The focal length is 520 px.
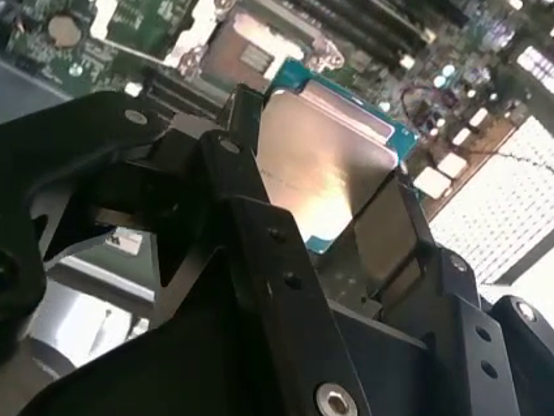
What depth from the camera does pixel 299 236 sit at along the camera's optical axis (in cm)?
8.9

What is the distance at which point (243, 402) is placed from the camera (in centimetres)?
6.8

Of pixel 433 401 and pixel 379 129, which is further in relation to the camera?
pixel 379 129

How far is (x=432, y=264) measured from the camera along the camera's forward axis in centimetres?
11.6

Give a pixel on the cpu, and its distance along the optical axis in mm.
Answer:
[317,163], 140 mm

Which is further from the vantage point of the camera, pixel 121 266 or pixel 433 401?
pixel 121 266

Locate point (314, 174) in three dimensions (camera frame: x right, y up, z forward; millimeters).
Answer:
(11, 10, 144)

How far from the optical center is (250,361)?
0.234 feet

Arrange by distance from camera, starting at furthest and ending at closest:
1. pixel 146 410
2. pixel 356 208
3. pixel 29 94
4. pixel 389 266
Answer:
pixel 29 94, pixel 356 208, pixel 389 266, pixel 146 410

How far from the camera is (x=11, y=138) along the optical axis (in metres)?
0.084

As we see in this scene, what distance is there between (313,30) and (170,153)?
0.250 m

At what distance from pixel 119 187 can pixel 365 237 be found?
7.5 centimetres

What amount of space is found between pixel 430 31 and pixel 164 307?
273 millimetres

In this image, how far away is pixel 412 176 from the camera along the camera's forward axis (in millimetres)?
365

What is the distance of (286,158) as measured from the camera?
0.464 feet

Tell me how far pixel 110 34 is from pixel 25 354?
314 millimetres

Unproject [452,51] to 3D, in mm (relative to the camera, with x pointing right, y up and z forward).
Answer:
(119, 105, 335)

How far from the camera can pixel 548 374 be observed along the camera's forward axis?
9.9 centimetres
